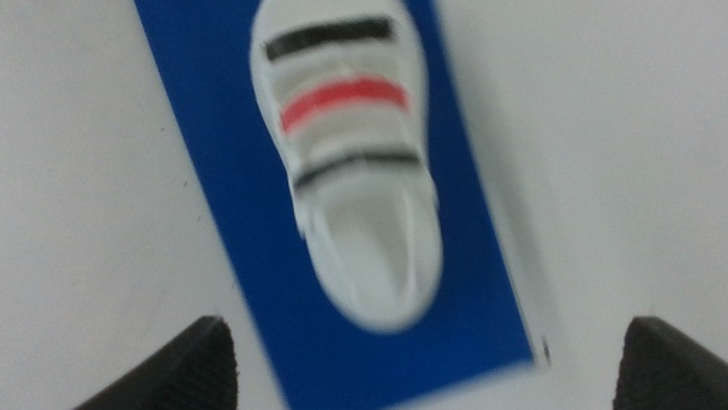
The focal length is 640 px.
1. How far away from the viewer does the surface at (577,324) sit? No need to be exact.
Around 9 in
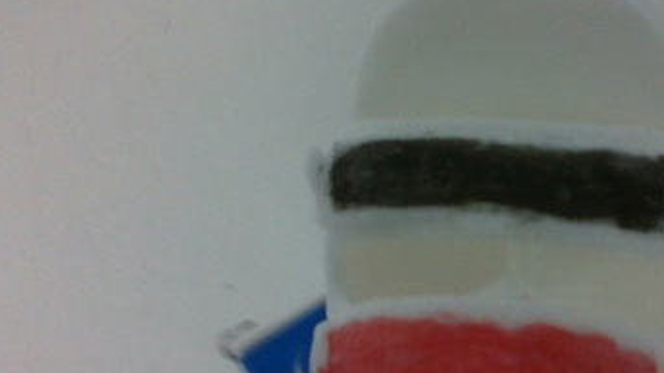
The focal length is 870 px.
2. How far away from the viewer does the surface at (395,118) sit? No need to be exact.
Around 4 in
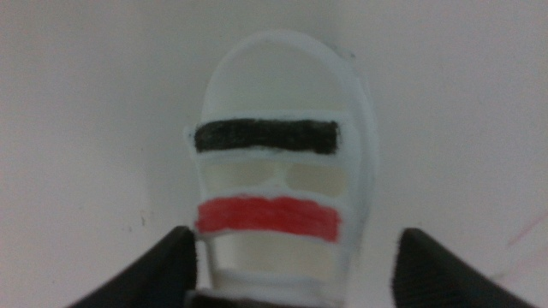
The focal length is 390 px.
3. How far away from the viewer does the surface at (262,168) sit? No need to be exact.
Around 4 in
